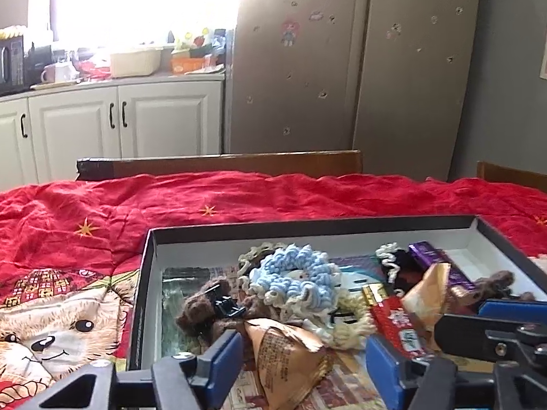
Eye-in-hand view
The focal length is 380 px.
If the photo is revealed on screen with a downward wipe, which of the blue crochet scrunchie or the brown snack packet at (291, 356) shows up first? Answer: The blue crochet scrunchie.
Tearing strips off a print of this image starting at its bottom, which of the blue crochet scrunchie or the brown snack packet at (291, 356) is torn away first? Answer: The brown snack packet.
